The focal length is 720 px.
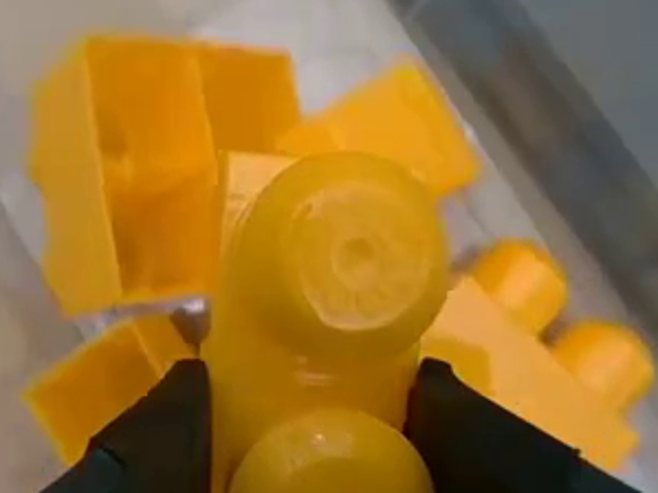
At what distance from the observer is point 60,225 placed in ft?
0.570

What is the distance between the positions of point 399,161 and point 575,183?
8.9cm

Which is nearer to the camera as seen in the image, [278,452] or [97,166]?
[278,452]

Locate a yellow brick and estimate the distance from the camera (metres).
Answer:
[333,344], 0.087 metres

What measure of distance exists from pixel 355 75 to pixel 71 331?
4.75 inches

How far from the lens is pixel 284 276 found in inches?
3.36

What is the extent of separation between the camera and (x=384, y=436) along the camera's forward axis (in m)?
0.087

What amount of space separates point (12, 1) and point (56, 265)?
0.340 ft

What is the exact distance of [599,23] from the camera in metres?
0.233

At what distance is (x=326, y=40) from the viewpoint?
0.229 meters

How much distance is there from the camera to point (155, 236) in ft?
0.576

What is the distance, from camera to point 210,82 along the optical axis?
182mm

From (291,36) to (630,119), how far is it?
4.26 inches

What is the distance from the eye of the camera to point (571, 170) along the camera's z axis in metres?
0.229

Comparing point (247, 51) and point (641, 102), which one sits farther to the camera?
point (641, 102)

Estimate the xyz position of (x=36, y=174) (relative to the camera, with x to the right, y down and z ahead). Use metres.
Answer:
(-0.077, -0.019, 0.182)

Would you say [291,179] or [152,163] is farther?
[152,163]

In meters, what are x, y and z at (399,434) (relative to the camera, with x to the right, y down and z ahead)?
(0.009, 0.024, 0.090)
